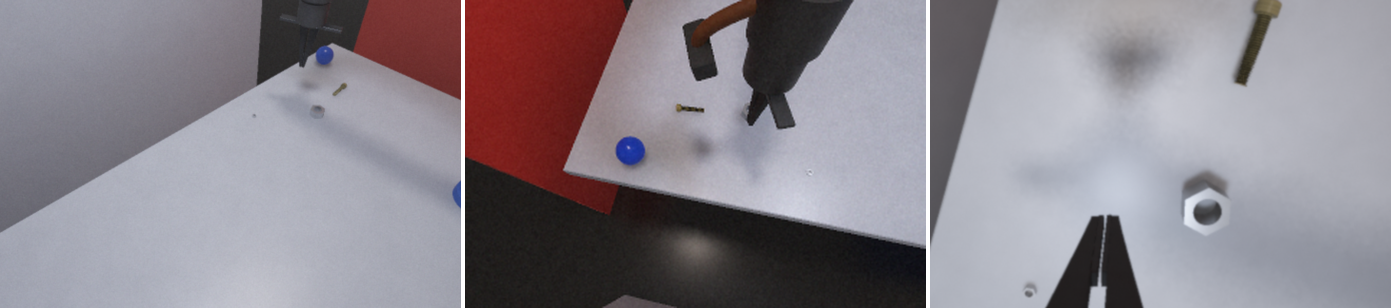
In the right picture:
Am I, at my fingertips, closer than 8 centimetres to the bolt at x=1255, y=37? (yes/no) No.
Let me know the depth of the nut at x=1209, y=218. Roughly is fine. Around 25 centimetres.
What lateral correction lines the TCP up with the nut at x=1209, y=218? Roughly is fine. Right by 7 centimetres.
